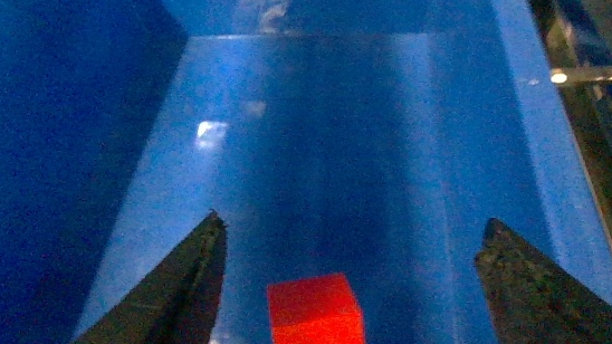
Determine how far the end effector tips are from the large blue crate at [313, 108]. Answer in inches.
12.7
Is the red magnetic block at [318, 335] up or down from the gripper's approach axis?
down
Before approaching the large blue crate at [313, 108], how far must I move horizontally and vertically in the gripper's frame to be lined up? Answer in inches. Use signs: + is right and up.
(-0.5, -4.8)
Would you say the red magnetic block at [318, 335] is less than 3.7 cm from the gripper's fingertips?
No
